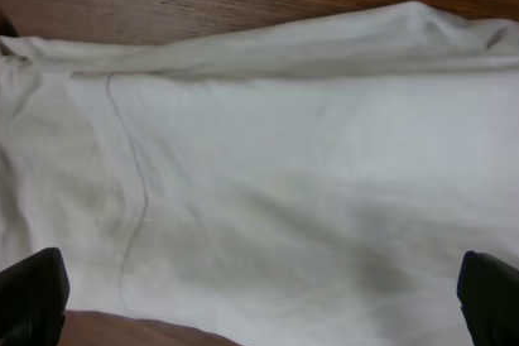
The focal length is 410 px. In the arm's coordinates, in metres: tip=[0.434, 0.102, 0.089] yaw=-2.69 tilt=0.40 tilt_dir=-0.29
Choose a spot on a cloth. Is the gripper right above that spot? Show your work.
Cloth: at (265, 173)
Going straight down, the gripper lands at: (335, 165)
Offset right in the picture ≈ -0.034 m
Offset up in the picture ≈ -0.008 m
Picture right, in the arm's axes = (cos(yaw), sin(yaw)) = (cos(-2.69), sin(-2.69)) = (-0.900, -0.436)
Picture up, in the arm's axes = (-sin(yaw), cos(yaw)) = (0.436, -0.900)
Move = offset right × picture right + offset up × picture up = -0.034 × (-0.900, -0.436) + (-0.008) × (0.436, -0.900) = (0.027, 0.022) m
New position = tip + move = (0.434, 0.102) + (0.027, 0.022) = (0.461, 0.124) m
Length of the move = √(0.027² + 0.022²) = 0.035 m
Lined up (within 0.02 m)? 0.035 ≥ 0.02, so no
